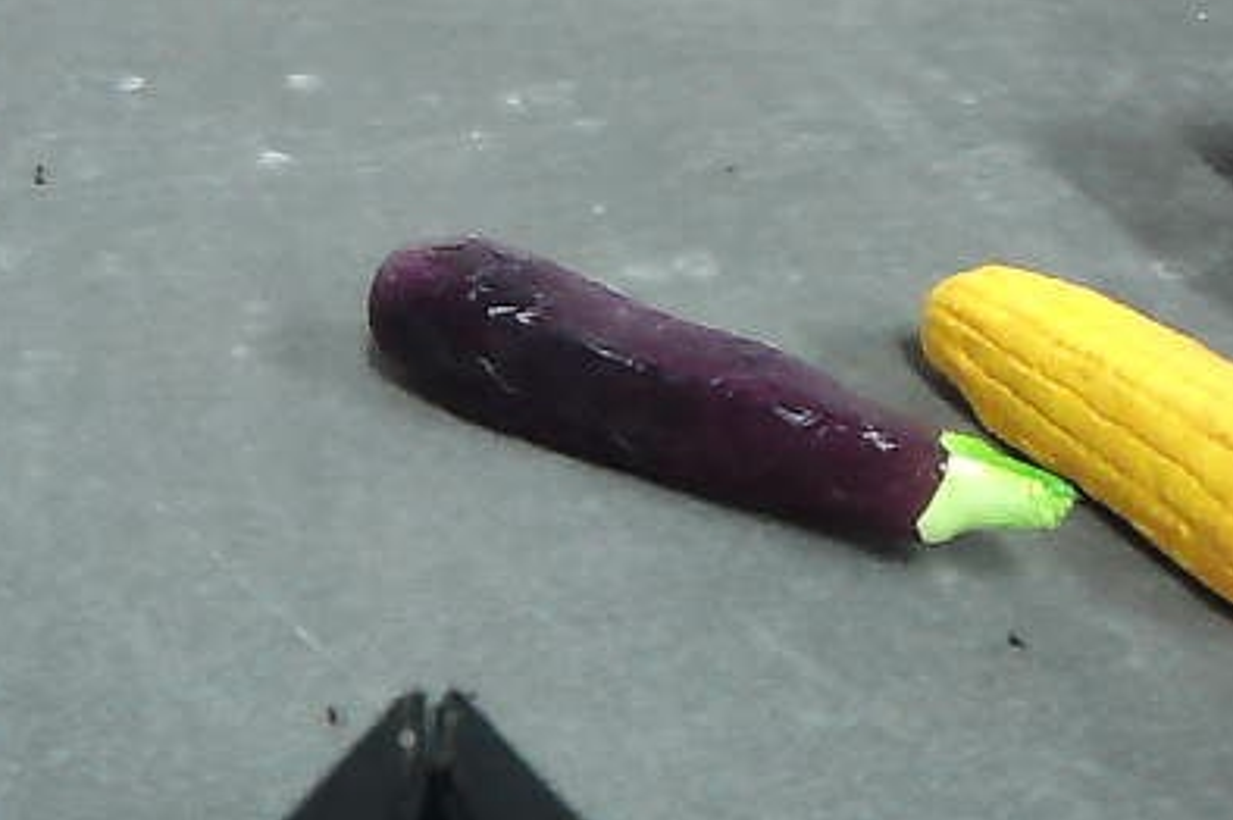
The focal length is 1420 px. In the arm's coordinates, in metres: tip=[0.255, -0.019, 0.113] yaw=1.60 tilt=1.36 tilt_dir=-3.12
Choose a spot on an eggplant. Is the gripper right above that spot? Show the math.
Eggplant: pixel (661, 389)
Where the gripper would land: below the picture
Error right in the picture ≈ 0.056 m
Error up in the picture ≈ 0.186 m
Picture right, in the arm's axes = (cos(yaw), sin(yaw)) = (cos(1.60), sin(1.60)) = (-0.029, 1.000)
Picture up, in the arm's axes = (-sin(yaw), cos(yaw)) = (-1.000, -0.029)
Move = error right × picture right + error up × picture up = 0.056 × (-0.029, 1.000) + 0.186 × (-1.000, -0.029) = (-0.188, 0.051) m
New position = tip + move = (0.255, -0.019) + (-0.188, 0.051) = (0.067, 0.032) m
Distance to move = √((-0.188)² + 0.051²) = 0.195 m
Lined up (within 0.02 m)? 0.195 ≥ 0.02, so no
